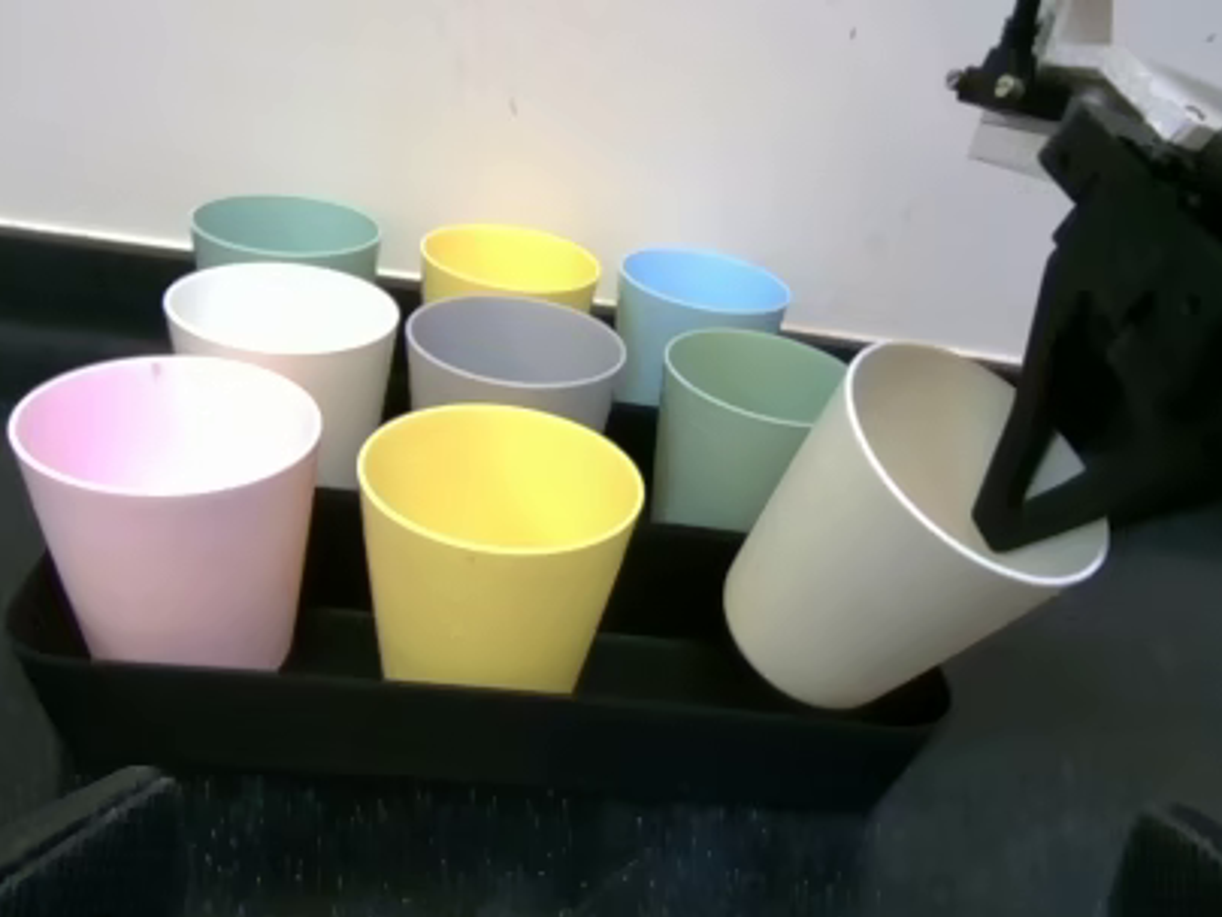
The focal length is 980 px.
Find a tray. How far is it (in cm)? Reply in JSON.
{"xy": [676, 727], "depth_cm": 27.7}
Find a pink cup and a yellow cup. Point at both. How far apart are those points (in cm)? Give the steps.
Pink cup: at (167, 440), depth ≈ 28.6 cm
Yellow cup: at (503, 488), depth ≈ 29.7 cm
Offset across the image ≈ 9.8 cm
Depth offset = 29.7 − 28.6 = 1.1 cm
Distance = √(offset across the image² + depth offset²) = √(9.8² + 1.1²) = 9.9 cm
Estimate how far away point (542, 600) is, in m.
0.251
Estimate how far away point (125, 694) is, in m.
0.259
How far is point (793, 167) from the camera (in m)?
0.479
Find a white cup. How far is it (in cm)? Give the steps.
Position in the image: (872, 585)
Opposite edges: (814, 430), (964, 647)
Span in pixels = √((964 − 814)² + (647 − 430)²) = 264 px
Physical span ≈ 6.8 cm
Distance = focal length × physical span ÷ span in pixels = 980 × 6.8 ÷ 264 = 25.2 cm
